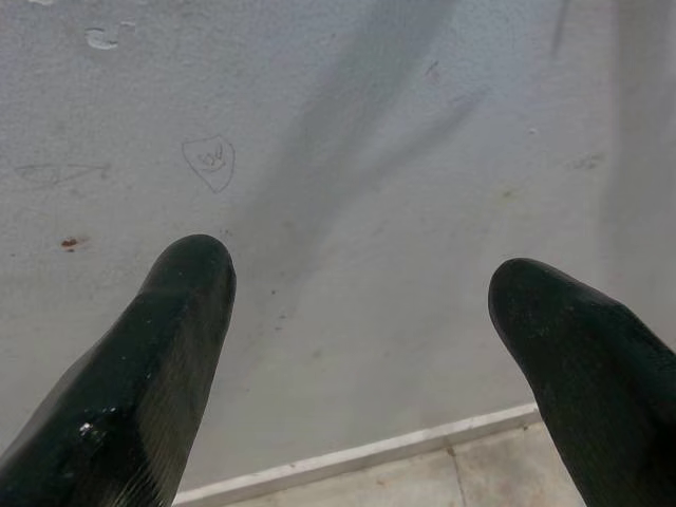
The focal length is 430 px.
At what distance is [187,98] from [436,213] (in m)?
0.226

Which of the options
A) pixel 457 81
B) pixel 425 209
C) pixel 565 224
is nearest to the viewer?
pixel 457 81

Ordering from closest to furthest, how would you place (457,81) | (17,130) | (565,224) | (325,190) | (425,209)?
(17,130)
(457,81)
(325,190)
(425,209)
(565,224)

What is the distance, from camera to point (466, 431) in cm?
84.6

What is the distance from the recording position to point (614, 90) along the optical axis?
13.13 inches

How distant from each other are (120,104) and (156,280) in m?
0.205

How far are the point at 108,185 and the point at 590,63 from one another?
34.8cm

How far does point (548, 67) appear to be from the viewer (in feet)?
0.992

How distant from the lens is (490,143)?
0.339m

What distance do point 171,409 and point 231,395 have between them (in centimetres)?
46.6

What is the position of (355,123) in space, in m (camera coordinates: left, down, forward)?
(-0.012, -0.090, 0.292)

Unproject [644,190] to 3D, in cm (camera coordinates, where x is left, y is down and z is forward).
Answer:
(-31.9, -6.7, 44.0)

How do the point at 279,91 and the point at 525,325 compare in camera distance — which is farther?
the point at 279,91

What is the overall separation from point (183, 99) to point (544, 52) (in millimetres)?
242

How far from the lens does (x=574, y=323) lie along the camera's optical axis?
0.075 meters

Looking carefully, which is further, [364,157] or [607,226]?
[607,226]

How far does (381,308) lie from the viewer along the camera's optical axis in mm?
462

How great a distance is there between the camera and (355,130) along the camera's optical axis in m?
0.296

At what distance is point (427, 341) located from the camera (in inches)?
21.25

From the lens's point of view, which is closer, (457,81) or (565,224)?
(457,81)

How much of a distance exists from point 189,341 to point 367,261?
33.3cm

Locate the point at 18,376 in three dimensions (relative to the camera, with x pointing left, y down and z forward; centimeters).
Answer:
(28.1, 10.7, 37.8)

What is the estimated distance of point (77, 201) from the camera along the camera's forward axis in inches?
10.91
